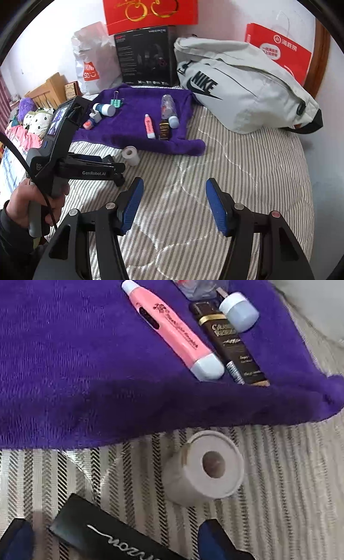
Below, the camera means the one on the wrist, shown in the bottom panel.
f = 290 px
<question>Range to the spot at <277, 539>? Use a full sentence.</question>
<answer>In this image, the depth of the spot at <277, 539> is roughly 14.7 cm.</answer>
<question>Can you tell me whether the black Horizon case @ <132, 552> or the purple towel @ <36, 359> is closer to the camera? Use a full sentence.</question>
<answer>Checking the black Horizon case @ <132, 552> against the purple towel @ <36, 359>, the one with less depth is the black Horizon case.</answer>
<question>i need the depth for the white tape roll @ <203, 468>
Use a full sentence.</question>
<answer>Looking through the camera, the white tape roll @ <203, 468> is about 12.6 cm away.</answer>
